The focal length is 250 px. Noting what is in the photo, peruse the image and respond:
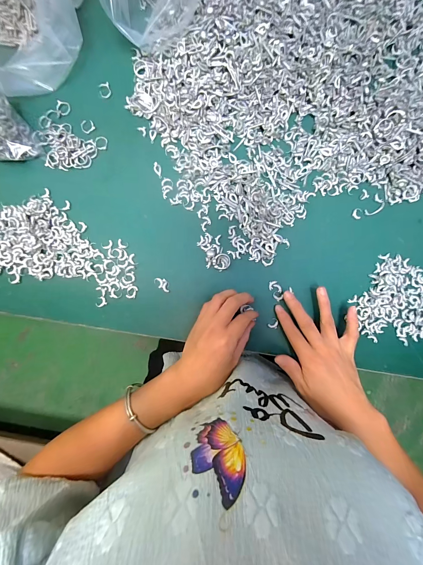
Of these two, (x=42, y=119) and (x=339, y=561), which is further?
(x=42, y=119)

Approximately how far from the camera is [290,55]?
12.86 inches

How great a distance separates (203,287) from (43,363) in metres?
1.032

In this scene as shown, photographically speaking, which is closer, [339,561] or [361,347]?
[339,561]

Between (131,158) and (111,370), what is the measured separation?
37.14 inches

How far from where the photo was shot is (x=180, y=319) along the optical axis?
33.0cm

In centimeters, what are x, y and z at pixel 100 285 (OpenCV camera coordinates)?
(-14.7, 0.5, 33.4)

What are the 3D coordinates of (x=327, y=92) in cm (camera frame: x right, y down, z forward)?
(15.0, -24.5, 32.7)

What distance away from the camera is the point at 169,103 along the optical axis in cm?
32.3

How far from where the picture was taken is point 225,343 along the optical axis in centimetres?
27.0

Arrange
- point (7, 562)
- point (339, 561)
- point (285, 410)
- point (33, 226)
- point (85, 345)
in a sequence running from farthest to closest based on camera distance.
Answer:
point (85, 345)
point (33, 226)
point (285, 410)
point (7, 562)
point (339, 561)

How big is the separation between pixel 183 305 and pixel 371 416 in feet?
0.818

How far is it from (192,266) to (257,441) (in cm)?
21.2

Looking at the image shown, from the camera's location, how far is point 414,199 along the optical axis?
334mm

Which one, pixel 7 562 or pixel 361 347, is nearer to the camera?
pixel 7 562

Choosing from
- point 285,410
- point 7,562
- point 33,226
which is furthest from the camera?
point 33,226

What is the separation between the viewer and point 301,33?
322 mm

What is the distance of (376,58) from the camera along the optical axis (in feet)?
1.103

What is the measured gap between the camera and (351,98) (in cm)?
33.0

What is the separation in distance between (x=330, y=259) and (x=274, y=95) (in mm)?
227

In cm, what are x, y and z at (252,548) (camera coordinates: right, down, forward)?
(2.2, 14.5, 13.8)

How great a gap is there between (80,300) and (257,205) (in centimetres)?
26.4

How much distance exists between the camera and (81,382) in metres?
1.071
